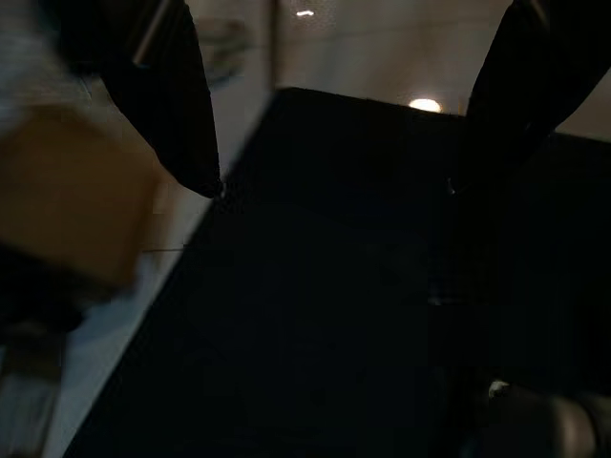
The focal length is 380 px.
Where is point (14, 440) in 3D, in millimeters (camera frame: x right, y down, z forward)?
(-428, 302, 549)

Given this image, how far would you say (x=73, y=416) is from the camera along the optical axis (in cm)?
56.4

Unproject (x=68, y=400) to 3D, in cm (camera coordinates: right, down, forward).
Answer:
(-36.7, 25.5, 57.4)

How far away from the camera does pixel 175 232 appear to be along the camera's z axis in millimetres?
708

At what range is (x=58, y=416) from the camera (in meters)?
0.566

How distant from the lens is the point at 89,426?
554mm

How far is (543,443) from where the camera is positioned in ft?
0.857

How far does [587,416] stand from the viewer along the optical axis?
9.98 inches

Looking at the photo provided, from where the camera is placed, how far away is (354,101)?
0.813 m

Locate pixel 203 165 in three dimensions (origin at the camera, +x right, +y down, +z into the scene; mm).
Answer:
(-27, -18, 98)

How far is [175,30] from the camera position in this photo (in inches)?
2.85

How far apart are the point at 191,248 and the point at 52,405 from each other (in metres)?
0.317

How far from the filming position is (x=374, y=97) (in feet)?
2.716
